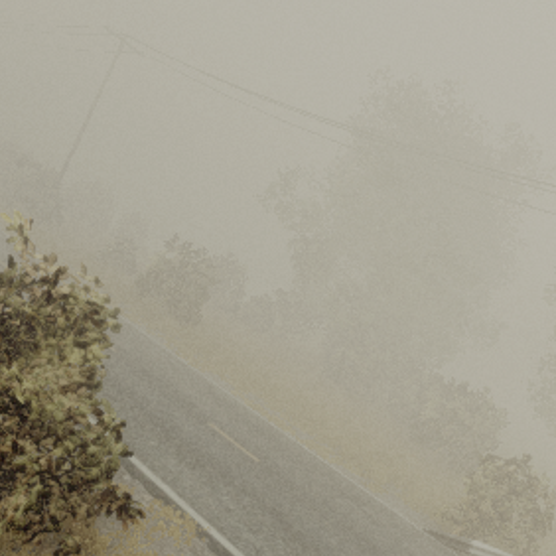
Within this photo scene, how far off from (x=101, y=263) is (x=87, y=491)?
2740cm

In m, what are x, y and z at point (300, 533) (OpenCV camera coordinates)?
(0.42, 4.83, 11.31)

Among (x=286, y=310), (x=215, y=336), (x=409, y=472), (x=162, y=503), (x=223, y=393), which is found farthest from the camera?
(x=286, y=310)

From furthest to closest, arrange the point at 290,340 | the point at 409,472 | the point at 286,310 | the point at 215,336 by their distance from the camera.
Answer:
the point at 290,340 → the point at 286,310 → the point at 215,336 → the point at 409,472

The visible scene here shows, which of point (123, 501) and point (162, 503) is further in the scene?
point (162, 503)

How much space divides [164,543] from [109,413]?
3147 millimetres

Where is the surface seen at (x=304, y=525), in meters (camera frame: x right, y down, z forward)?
(0.52, 4.85, 11.73)

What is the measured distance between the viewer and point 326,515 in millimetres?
12734

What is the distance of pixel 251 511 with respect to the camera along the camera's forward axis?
1131 cm

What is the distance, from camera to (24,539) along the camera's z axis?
776 centimetres

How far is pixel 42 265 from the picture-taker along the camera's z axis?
7218 mm

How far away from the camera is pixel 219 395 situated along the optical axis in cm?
1861

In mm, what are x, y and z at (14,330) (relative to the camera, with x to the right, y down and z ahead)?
(-3020, 647, 7223)

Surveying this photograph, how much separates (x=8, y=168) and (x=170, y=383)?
1338 inches

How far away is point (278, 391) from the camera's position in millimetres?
22418

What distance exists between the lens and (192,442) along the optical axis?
43.9 ft

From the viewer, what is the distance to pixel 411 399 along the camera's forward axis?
92.2 ft

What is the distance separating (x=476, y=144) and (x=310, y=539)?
25.2 m

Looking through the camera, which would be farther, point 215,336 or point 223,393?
point 215,336

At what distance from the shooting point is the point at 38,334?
7.20 meters

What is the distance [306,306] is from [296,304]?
104 centimetres

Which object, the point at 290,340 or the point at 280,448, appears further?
the point at 290,340
